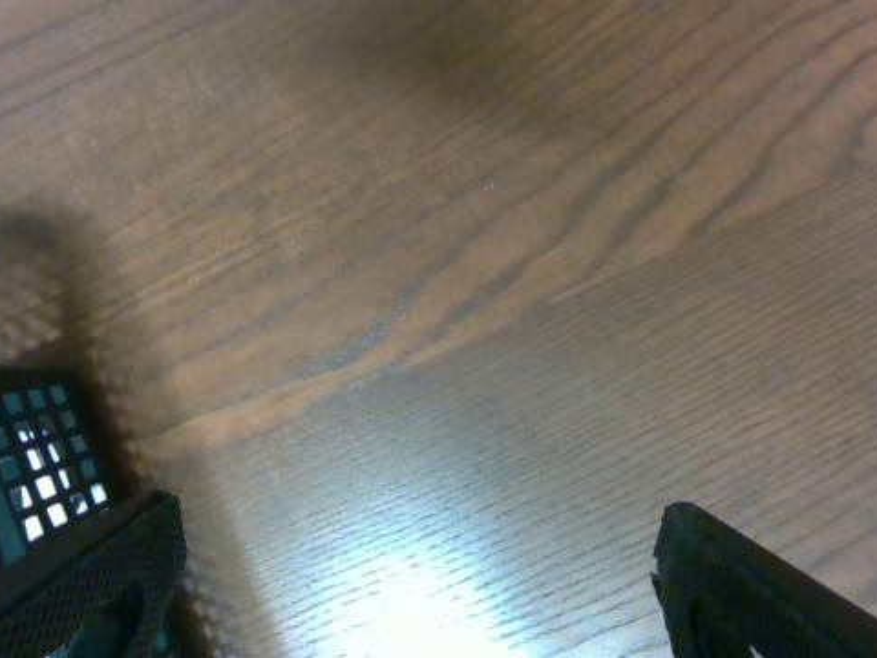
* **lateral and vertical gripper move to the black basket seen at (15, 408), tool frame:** left 16 centimetres / down 6 centimetres
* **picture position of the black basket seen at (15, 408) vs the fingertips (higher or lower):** higher
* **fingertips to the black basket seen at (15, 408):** 22 centimetres
